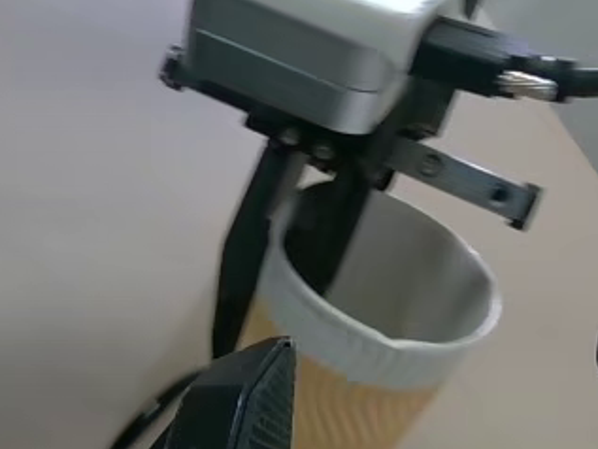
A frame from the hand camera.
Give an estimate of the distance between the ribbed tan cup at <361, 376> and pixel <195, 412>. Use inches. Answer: 5.6
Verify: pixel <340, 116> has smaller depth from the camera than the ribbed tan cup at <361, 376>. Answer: yes
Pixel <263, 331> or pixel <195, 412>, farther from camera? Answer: pixel <263, 331>
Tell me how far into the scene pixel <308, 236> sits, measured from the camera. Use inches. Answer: 9.0
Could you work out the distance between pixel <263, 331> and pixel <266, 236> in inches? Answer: 1.1
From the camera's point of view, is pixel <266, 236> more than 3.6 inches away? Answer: yes
